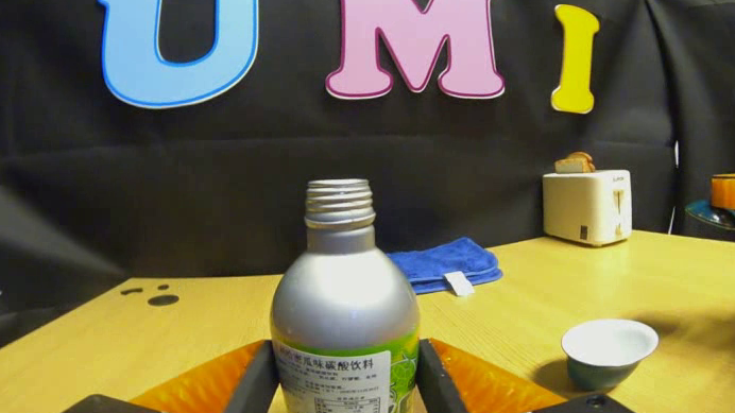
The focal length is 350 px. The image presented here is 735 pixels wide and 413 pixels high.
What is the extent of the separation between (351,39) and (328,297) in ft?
1.509

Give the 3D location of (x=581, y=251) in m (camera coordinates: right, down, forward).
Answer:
(0.407, 0.101, 0.558)

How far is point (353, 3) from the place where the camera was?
0.429 meters

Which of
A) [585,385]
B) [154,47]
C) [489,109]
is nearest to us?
[585,385]

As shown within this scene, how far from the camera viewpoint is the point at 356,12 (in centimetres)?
43.5

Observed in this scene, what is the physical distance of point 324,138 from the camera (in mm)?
479

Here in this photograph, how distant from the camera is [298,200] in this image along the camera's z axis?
491 millimetres

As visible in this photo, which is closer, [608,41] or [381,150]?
[381,150]

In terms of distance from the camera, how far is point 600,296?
12.93 inches

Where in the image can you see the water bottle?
[345, 310]

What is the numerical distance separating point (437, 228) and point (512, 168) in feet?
0.682

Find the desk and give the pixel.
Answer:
(678, 278)

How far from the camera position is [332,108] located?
0.470 metres

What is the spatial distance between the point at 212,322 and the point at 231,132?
0.912 ft

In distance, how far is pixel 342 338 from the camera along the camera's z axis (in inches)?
3.86

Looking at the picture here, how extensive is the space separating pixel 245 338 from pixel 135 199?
0.285 m

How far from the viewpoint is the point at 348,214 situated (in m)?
0.109

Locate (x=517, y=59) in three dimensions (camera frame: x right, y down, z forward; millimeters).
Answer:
(296, -319, 567)

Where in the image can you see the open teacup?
(609,350)

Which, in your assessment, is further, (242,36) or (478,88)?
(478,88)
